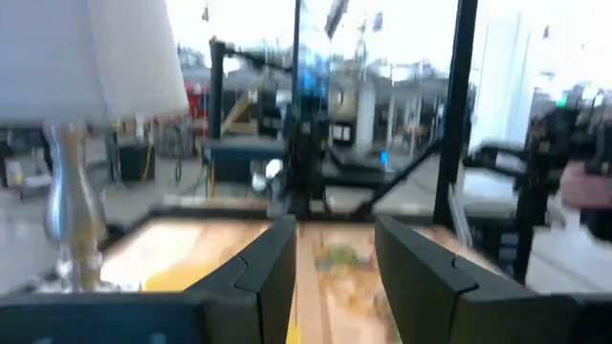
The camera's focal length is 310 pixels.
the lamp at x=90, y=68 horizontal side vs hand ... Left.
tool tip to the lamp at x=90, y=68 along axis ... 0.19 m.
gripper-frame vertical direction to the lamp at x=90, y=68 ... Up.
